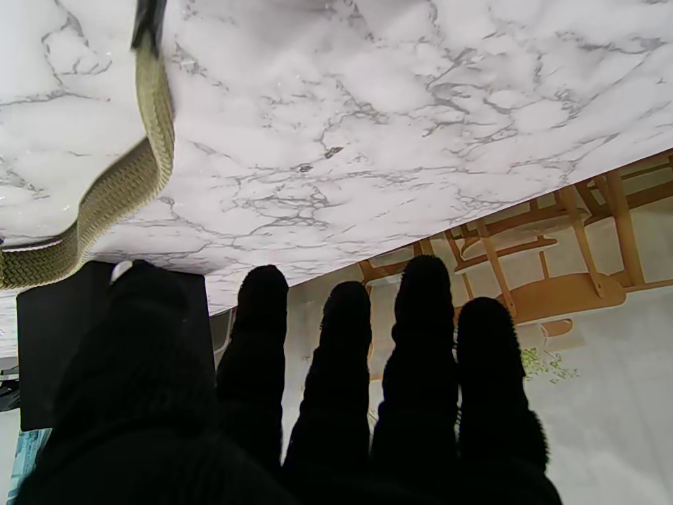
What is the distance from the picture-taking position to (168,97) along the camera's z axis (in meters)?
0.17

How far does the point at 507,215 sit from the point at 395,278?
0.22m

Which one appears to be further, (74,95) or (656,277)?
(656,277)

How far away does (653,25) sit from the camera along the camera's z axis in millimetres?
198

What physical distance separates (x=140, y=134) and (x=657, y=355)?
64.3cm

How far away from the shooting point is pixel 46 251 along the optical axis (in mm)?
299

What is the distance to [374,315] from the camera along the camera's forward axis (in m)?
0.72

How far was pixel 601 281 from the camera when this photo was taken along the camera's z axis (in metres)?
0.56

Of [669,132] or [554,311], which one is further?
[554,311]

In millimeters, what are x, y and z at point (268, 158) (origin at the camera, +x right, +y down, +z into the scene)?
(-44, -59, 244)

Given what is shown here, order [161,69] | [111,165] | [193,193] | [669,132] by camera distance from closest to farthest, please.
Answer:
[161,69], [111,165], [193,193], [669,132]

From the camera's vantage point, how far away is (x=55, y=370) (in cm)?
35.4

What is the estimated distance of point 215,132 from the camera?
20.7 centimetres

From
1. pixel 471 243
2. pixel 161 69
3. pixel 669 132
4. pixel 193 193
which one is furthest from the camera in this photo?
pixel 471 243

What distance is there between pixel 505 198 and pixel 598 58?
8.17 inches

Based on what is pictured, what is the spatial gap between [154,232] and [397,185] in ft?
0.69

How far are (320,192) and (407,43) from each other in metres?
0.15

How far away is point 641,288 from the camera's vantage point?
1.776 feet

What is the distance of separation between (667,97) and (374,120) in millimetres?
210

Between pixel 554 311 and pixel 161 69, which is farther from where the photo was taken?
pixel 554 311

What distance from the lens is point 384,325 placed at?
70.2cm

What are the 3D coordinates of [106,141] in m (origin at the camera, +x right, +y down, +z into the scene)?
(-0.118, -0.057, 0.194)

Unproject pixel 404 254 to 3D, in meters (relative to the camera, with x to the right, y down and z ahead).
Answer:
(0.124, 0.004, 0.714)
